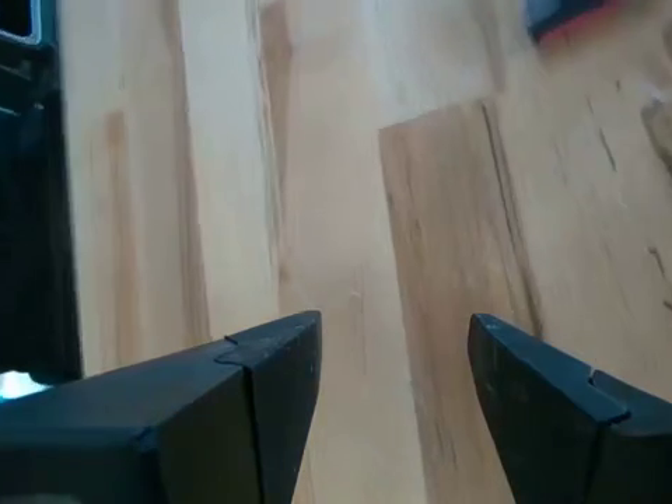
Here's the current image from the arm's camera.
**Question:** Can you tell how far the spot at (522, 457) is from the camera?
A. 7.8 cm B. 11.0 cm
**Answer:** A.

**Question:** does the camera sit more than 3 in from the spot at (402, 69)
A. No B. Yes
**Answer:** B.

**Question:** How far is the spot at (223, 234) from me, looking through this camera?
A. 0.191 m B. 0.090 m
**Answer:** A.

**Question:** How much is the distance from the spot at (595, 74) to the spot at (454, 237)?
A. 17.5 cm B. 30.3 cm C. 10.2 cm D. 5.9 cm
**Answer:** D.

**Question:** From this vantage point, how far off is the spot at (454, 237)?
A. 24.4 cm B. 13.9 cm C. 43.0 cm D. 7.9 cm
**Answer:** B.

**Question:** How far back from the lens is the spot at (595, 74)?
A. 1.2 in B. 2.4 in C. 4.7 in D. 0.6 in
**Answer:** C.

